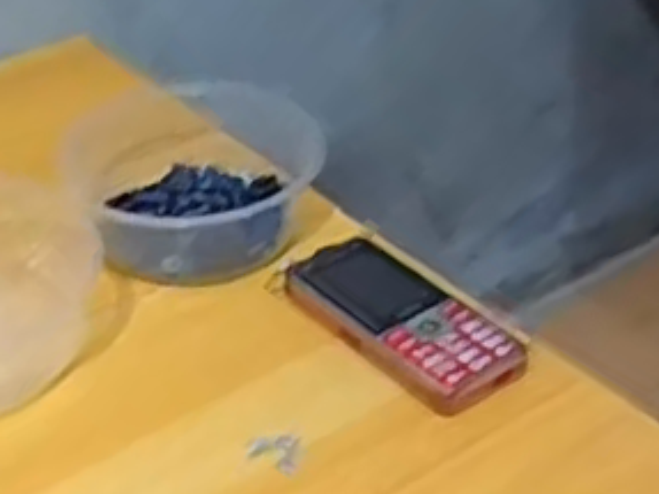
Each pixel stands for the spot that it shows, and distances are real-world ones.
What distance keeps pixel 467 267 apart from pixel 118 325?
76.3 centimetres

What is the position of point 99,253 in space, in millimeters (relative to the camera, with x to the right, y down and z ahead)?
(-124, 4, 690)

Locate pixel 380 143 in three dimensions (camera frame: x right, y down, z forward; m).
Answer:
(0.049, -0.099, 1.234)

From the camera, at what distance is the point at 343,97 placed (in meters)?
1.164

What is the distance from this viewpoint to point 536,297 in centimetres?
145.7

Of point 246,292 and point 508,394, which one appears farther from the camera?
point 246,292

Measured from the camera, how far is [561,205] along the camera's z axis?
1.441m

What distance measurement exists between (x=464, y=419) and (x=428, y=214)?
750mm

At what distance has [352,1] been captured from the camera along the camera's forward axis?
1119 millimetres

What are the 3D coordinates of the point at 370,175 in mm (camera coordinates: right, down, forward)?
(41, -70, 1264)

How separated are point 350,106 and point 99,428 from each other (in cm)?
62.5

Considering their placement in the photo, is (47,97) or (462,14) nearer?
(47,97)

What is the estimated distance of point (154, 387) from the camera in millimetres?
626

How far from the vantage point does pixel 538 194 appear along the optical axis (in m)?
1.414

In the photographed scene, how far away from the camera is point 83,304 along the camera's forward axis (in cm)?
67.9

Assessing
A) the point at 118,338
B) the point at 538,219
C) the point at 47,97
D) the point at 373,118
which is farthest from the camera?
the point at 538,219

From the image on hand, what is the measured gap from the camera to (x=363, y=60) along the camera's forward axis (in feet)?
3.784

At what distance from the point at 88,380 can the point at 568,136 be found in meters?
0.880

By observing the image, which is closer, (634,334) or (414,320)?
(414,320)

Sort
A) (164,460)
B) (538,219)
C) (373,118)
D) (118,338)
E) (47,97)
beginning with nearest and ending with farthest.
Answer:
(164,460) < (118,338) < (47,97) < (373,118) < (538,219)

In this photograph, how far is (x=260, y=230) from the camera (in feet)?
2.276

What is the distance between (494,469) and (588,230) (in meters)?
0.944

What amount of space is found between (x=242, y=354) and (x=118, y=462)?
3.63 inches
